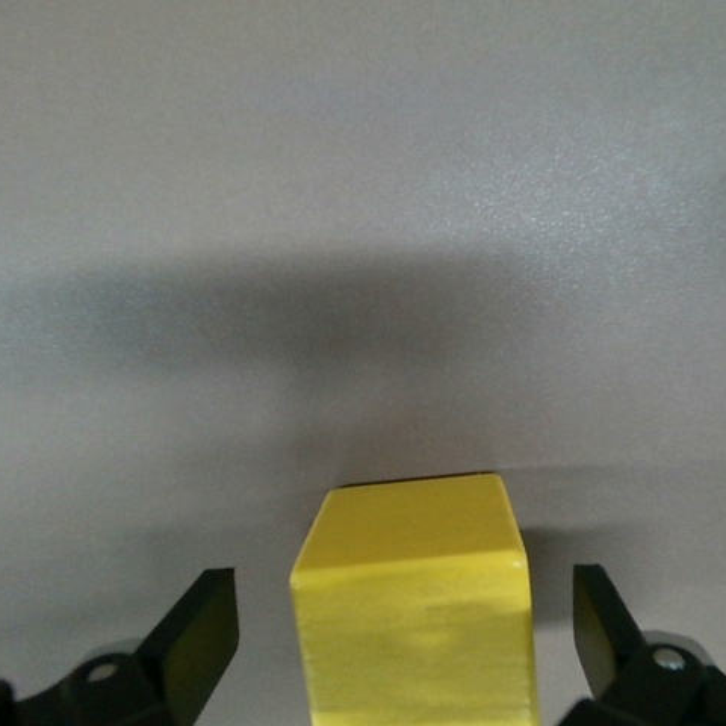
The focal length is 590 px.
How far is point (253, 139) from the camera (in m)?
0.15
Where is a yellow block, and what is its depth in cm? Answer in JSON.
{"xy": [412, 586], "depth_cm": 12.3}
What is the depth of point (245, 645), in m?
0.17
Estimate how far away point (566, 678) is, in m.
0.18
